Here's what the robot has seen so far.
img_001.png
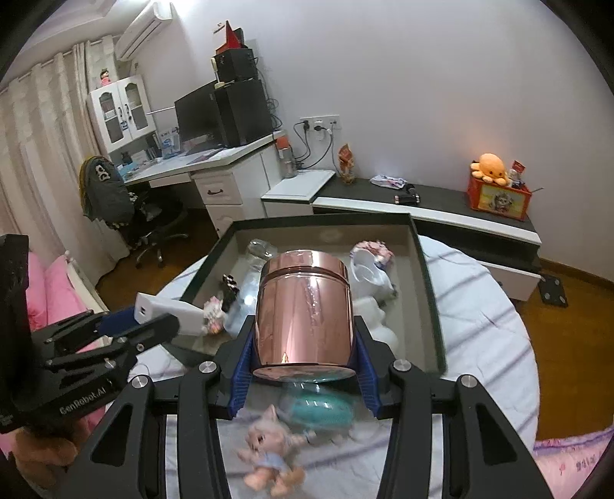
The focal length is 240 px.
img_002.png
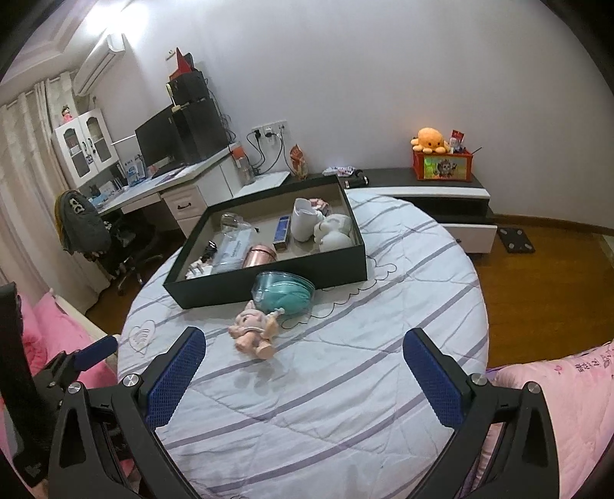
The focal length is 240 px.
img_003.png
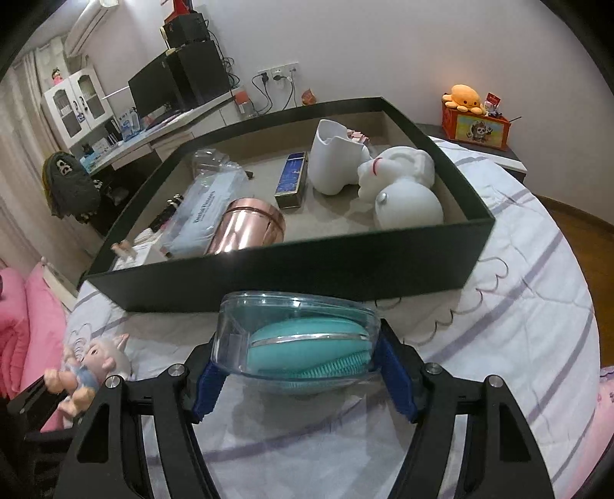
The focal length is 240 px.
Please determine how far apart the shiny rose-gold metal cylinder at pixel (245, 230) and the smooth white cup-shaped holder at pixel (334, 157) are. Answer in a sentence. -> The actual distance between the shiny rose-gold metal cylinder at pixel (245, 230) and the smooth white cup-shaped holder at pixel (334, 157) is close to 8.5 cm.
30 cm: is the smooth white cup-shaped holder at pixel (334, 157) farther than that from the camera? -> no
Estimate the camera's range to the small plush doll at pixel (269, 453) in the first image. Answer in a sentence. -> The camera sees the small plush doll at pixel (269, 453) in the first image at a depth of 13.2 cm.
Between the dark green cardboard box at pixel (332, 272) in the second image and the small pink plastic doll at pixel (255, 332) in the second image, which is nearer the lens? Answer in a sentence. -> The small pink plastic doll at pixel (255, 332) in the second image and the dark green cardboard box at pixel (332, 272) in the second image differ in depth, and the closer of them is the small pink plastic doll.
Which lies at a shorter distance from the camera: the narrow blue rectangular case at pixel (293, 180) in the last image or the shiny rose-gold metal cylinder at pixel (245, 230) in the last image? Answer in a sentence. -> Checking the narrow blue rectangular case at pixel (293, 180) in the last image against the shiny rose-gold metal cylinder at pixel (245, 230) in the last image, the one with less depth is the shiny rose-gold metal cylinder.
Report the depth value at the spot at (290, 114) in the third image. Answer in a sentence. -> The distance between the lens and the spot at (290, 114) in the third image is 24.2 cm.
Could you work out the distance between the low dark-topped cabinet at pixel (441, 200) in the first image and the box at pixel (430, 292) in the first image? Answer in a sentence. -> The estimated distance from the box at pixel (430, 292) in the first image to the low dark-topped cabinet at pixel (441, 200) in the first image is 101.1 cm.
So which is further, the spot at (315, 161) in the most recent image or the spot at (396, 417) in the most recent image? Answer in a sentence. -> Seen from the camera, of the spot at (315, 161) in the most recent image and the spot at (396, 417) in the most recent image the further one is the spot at (315, 161) in the most recent image.
